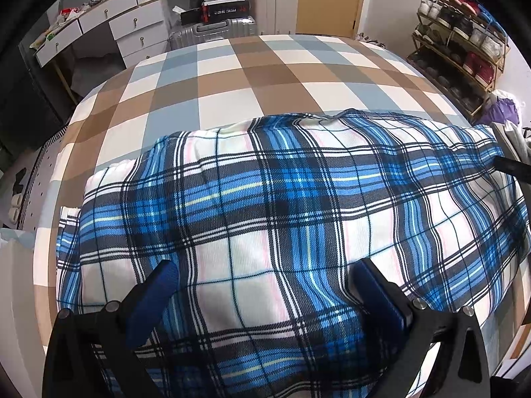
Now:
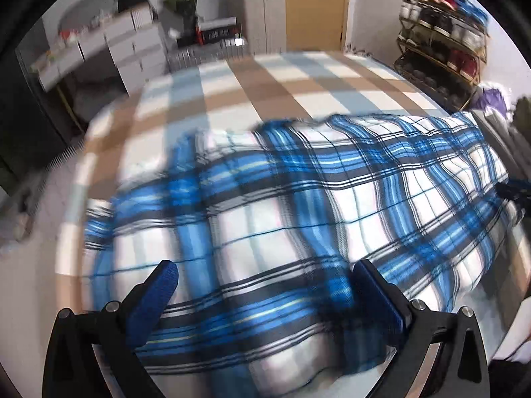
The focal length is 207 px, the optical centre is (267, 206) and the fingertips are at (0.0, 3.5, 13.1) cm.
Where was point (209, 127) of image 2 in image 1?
[198, 118]
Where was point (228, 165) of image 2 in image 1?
[208, 183]
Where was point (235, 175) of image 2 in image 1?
[215, 197]
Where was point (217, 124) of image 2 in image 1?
[207, 115]
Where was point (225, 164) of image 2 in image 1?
[205, 181]
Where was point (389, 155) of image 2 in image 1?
[412, 174]
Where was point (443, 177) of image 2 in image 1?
[469, 201]
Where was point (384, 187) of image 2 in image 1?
[403, 215]
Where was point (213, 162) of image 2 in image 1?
[188, 179]
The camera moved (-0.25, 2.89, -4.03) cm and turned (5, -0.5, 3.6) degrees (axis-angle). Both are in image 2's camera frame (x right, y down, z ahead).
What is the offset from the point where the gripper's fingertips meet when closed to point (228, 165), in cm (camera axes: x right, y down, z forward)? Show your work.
Match in image 1: (208, 183)
Lens distortion: small
Without the rotation = (208, 183) rotated by (-5, 0.5, -3.6) degrees = (209, 205)
Disparity in y = 205 - 165 = 40 px
Pixels from centre = 205 - 206 = -1 px
Depth = (focal length · move down - pixels from centre · move ahead) / disparity = (207 · 2.89 - (-1) · (-4.03)) / 40 = (598.23 - 4.03) / 40 = 594.2 / 40 = 14.9 cm
Right of the camera = (x - centre x) · depth / focal length = (228 - 267) · 14.9 / 207 = -2.8 cm
Down from the camera = (y - centre y) · depth / focal length = (165 - 206) · 14.9 / 207 = -3.0 cm
Offset = (right, down, depth) - fingertips = (-2.8, -3.0, 14.9) - (0.0, 3.5, 13.1) = (-2.8, -6.5, 1.8) cm
Between the fingers? no
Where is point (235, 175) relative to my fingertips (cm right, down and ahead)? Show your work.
Match in image 1: (215, 197)
Lens distortion: small
Without the rotation = (215, 197) rotated by (-5, 0.5, -3.6) degrees = (217, 218)
Disparity in y = 218 - 175 = 43 px
Pixels from centre = 218 - 206 = 12 px
Depth = (focal length · move down - pixels from centre · move ahead) / disparity = (207 · 2.89 - 12 · (-4.03)) / 43 = (598.23 - (-48.36)) / 43 = 646.59 / 43 = 15.0 cm
Right of the camera = (x - centre x) · depth / focal length = (235 - 267) · 15.0 / 207 = -2.3 cm
Down from the camera = (y - centre y) · depth / focal length = (175 - 206) · 15.0 / 207 = -2.2 cm
Offset = (right, down, depth) - fingertips = (-2.3, -2.2, 15.0) - (0.0, 3.5, 13.1) = (-2.3, -5.7, 1.9) cm
Between the fingers? no
